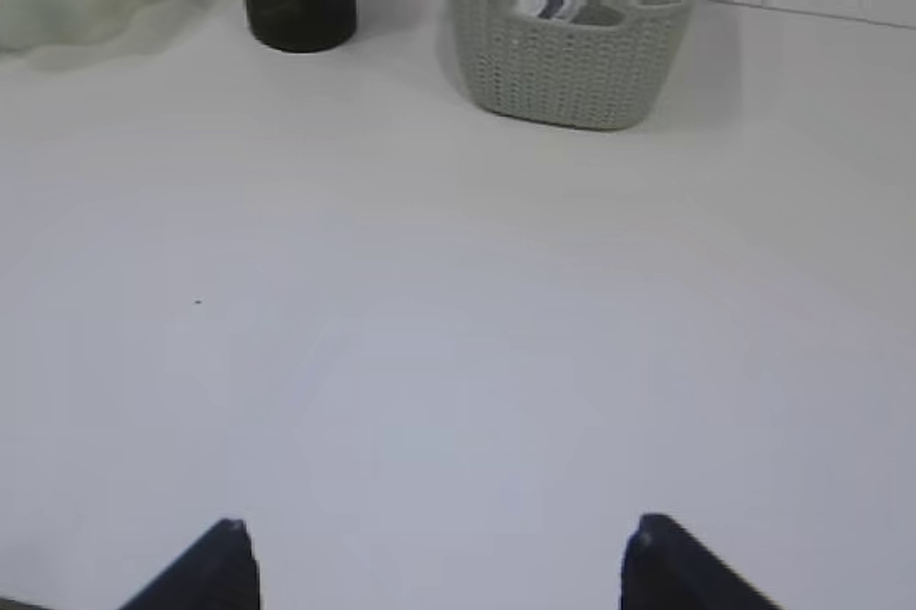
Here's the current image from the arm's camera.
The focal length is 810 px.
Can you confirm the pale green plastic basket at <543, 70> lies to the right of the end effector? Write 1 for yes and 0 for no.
1

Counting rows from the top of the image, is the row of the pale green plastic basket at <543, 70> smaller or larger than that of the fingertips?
smaller

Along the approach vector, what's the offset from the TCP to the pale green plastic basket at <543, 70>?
432 mm

